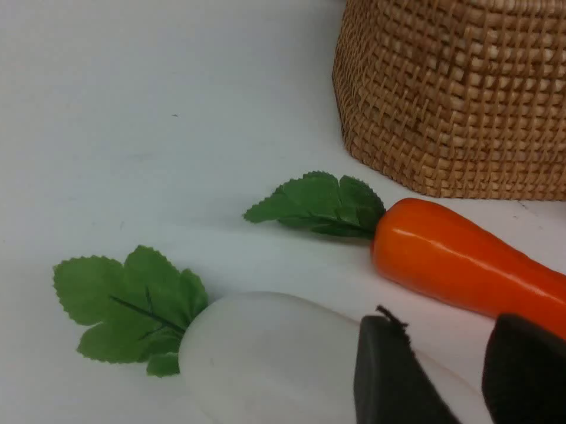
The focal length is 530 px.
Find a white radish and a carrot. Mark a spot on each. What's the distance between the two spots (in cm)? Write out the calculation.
White radish: at (262, 347), depth ≈ 23.0 cm
Carrot: at (474, 270), depth ≈ 24.7 cm
Gap in the image plane ≈ 10.3 cm
Depth gap = 24.7 - 23.0 = 1.7 cm
Straight-line distance = √(gap in the image plane² + depth gap²) = √(10.3² + 1.7²) = 10.4 cm
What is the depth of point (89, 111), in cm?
36.4
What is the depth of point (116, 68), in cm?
40.8
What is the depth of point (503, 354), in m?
0.110
